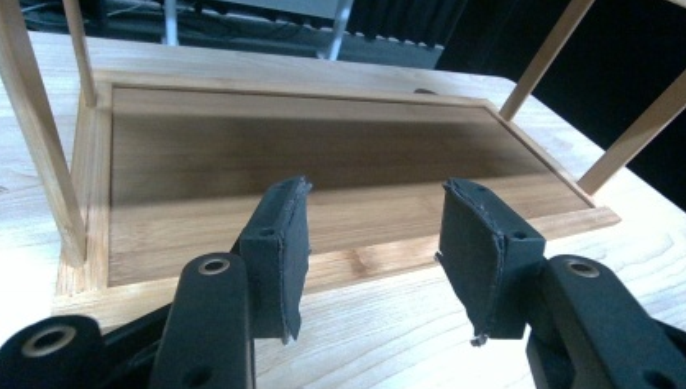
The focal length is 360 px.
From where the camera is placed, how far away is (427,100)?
433mm

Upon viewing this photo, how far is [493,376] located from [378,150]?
0.662 feet

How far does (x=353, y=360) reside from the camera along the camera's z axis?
0.189 m

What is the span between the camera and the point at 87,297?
0.539ft

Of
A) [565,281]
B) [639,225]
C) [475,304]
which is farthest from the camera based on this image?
[639,225]

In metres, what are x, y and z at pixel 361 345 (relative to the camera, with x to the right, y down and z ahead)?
(0.010, 0.083, 0.196)

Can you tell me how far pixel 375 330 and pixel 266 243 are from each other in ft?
0.496

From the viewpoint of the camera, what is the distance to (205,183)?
0.795 ft

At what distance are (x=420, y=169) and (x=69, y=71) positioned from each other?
31.4cm

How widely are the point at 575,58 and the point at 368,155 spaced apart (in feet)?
3.776

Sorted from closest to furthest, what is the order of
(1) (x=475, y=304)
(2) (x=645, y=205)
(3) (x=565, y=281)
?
(3) (x=565, y=281) < (1) (x=475, y=304) < (2) (x=645, y=205)

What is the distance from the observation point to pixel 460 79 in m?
0.554

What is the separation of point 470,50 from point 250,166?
5.310 feet

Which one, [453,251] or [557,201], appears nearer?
[453,251]

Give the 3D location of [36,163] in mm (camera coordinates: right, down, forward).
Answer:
(-114, -12, 132)

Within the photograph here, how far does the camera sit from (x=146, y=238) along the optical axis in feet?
0.654

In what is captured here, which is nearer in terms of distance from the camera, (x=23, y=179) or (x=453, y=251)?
(x=453, y=251)

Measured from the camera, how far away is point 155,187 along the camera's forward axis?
0.744 ft

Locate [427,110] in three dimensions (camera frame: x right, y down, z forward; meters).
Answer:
(0.100, -0.100, 0.424)

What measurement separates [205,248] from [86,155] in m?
0.103

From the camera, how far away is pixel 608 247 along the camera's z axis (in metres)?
0.338

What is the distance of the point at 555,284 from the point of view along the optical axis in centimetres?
6.5

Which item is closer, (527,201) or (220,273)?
(220,273)
